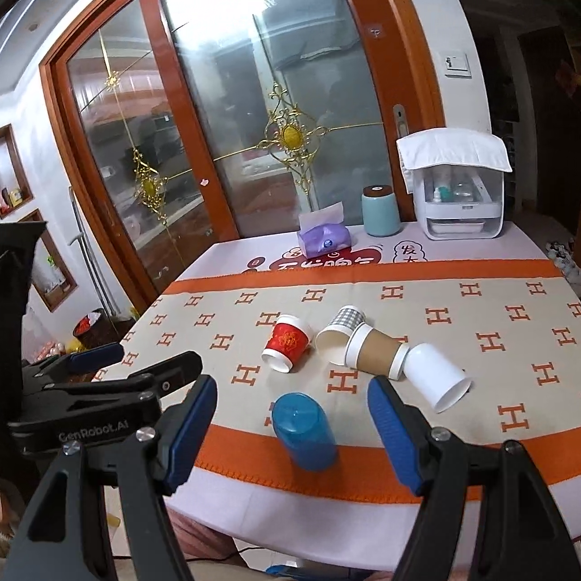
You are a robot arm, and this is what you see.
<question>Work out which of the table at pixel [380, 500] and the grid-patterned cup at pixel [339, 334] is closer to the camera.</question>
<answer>the table</answer>
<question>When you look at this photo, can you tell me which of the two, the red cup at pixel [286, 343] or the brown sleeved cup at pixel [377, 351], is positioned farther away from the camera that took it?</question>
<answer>the red cup</answer>
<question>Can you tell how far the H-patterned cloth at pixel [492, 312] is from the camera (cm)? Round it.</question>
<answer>approximately 41 cm</answer>
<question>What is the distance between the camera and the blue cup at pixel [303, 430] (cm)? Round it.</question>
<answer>approximately 25 cm</answer>
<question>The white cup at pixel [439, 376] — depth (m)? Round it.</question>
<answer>approximately 0.30 m</answer>
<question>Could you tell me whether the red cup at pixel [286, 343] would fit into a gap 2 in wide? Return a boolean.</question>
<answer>false</answer>
